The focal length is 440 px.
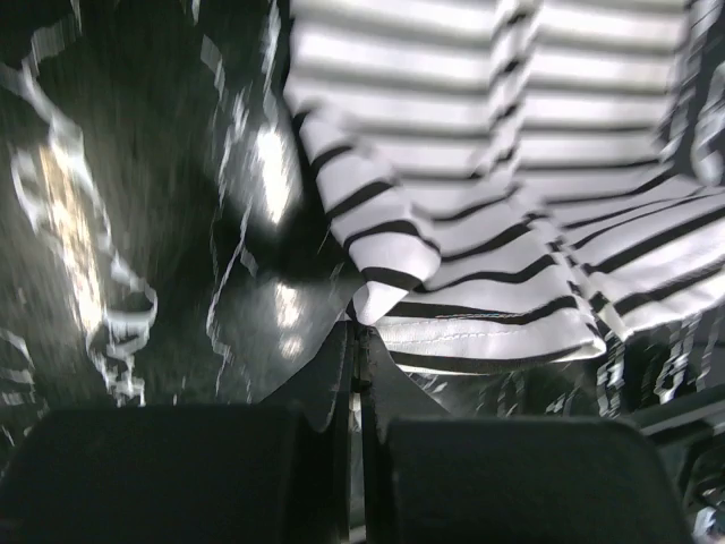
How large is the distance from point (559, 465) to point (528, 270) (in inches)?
5.60

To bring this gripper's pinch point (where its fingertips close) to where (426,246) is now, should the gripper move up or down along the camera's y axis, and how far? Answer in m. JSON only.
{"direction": "up", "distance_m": 0.029}

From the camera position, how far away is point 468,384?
25.0cm

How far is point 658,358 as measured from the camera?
309 mm

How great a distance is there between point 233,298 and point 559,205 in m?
0.161

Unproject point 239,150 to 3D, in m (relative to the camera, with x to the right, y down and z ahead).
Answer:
(-0.047, -0.048, 0.168)

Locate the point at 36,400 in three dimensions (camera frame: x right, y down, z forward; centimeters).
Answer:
(-12.7, 4.8, 16.9)

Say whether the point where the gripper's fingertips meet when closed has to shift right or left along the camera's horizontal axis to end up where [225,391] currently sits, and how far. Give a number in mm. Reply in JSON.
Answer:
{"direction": "left", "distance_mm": 60}

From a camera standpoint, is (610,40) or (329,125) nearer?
(329,125)

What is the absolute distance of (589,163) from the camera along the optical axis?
231mm

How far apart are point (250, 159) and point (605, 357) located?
25.3 centimetres

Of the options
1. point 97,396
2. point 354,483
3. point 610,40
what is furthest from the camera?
point 610,40

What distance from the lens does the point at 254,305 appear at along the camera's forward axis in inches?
7.46

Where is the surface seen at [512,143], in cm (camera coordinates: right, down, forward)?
(7.1, -6.3, 21.0)

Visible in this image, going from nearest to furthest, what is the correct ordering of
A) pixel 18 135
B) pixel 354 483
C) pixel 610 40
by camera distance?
pixel 354 483 < pixel 18 135 < pixel 610 40

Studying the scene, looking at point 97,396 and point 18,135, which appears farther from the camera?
point 97,396

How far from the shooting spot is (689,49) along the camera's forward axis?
23.1 centimetres

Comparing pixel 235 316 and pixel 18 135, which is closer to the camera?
pixel 18 135

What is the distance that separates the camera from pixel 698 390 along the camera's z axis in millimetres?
343

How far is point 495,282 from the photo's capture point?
16.4 centimetres

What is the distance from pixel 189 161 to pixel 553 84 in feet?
0.552

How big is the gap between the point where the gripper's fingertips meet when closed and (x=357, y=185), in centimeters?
5.5

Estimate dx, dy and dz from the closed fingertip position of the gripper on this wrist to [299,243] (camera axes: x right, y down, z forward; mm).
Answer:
(-26, -33, 39)

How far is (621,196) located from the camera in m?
0.224

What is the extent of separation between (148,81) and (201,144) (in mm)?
26

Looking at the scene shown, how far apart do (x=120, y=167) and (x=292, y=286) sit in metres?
0.080

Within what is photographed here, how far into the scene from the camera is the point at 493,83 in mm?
197
